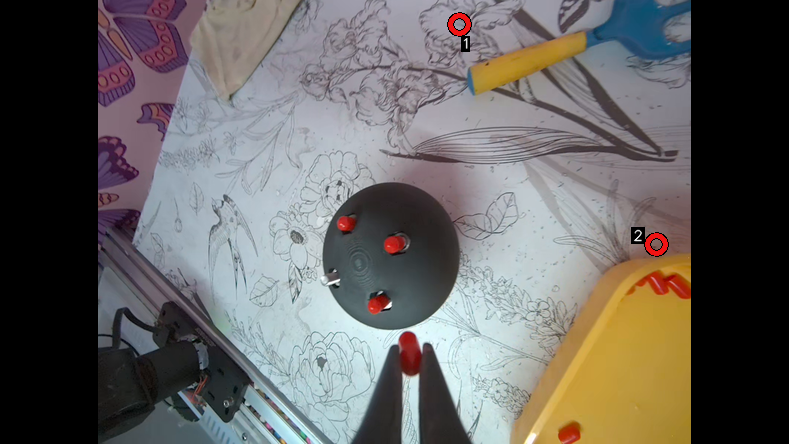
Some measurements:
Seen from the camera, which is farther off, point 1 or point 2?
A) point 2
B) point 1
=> B
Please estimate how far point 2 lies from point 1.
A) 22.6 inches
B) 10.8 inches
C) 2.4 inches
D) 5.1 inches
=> B
